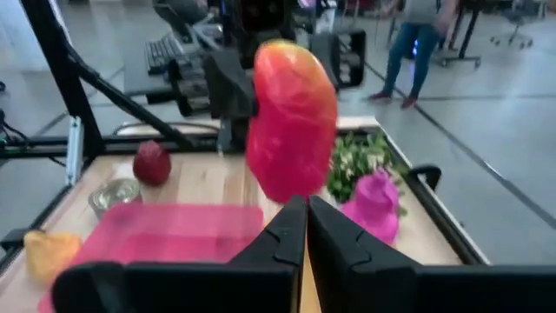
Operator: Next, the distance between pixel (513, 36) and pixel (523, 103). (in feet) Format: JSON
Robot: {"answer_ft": 10.6}
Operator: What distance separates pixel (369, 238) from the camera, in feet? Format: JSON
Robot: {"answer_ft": 0.2}
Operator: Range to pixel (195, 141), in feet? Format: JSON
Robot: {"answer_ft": 2.4}
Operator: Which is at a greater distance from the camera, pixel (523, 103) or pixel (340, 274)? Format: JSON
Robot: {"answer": "pixel (523, 103)"}
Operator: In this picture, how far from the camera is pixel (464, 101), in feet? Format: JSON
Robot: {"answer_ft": 10.7}
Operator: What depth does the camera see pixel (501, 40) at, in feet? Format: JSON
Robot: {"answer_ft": 17.3}
